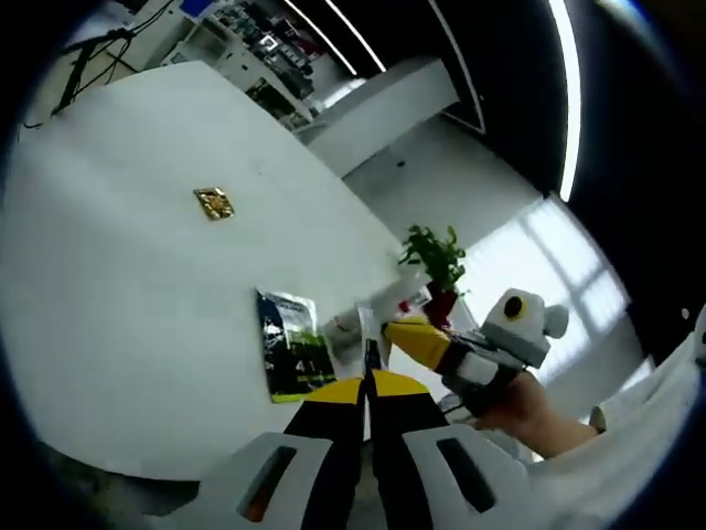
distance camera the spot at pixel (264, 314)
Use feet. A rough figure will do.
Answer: 1
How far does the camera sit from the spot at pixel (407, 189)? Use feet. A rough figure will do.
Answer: 10
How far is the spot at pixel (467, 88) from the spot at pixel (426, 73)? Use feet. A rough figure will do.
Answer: 3
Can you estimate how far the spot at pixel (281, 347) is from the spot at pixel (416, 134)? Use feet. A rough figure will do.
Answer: 13
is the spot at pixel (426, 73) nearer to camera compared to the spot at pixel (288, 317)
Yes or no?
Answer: No
